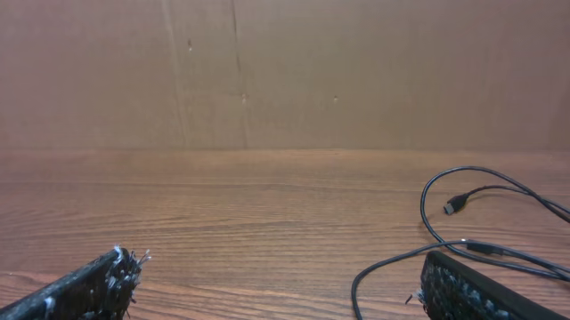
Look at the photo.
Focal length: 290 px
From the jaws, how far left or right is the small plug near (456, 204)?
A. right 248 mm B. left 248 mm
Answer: A.
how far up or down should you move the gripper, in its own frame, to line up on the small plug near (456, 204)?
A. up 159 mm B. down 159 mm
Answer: B.
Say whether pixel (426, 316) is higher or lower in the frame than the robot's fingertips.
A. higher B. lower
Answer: B.
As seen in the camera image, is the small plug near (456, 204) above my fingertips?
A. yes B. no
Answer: A.
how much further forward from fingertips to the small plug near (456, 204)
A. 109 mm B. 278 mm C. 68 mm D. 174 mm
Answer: B.
